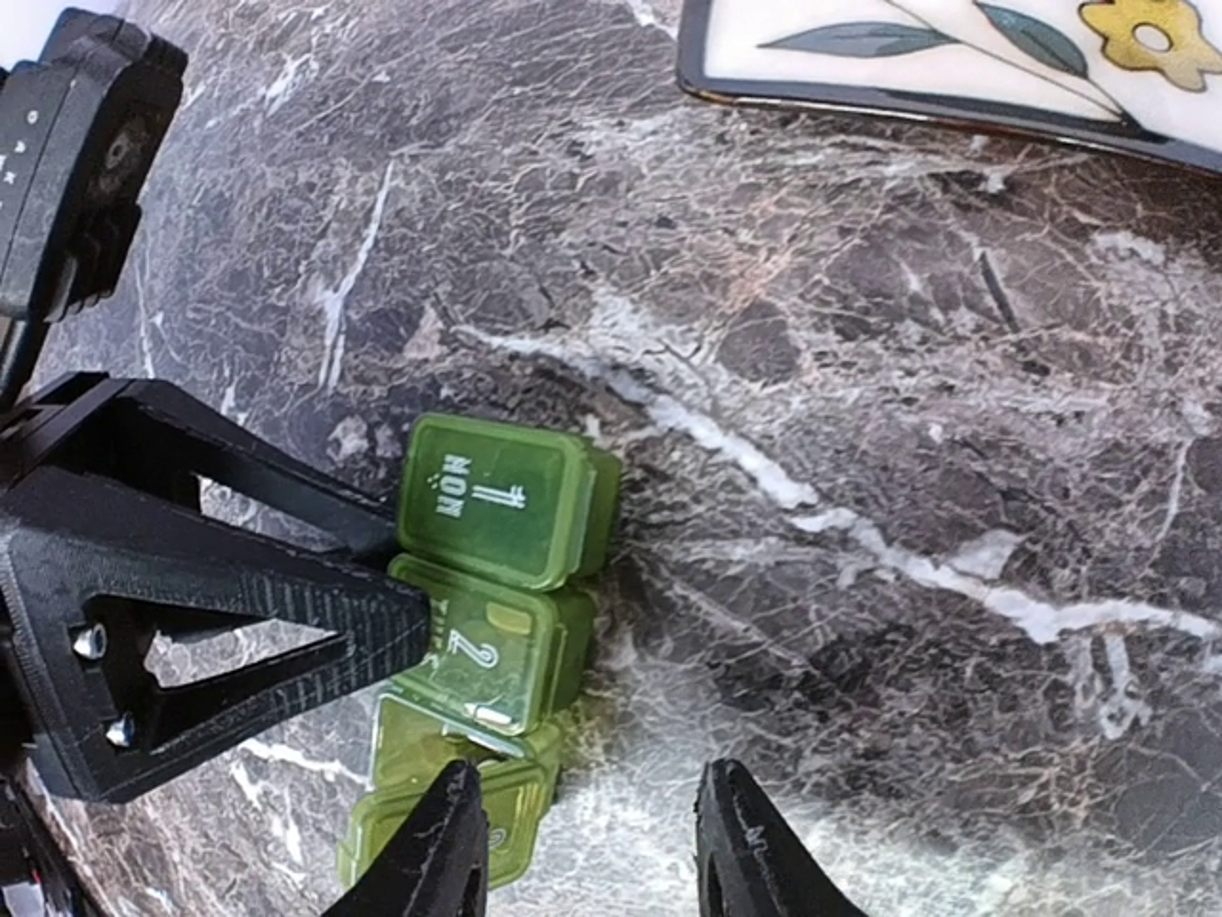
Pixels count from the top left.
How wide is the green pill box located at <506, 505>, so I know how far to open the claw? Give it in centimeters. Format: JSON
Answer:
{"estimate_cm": 2.8}
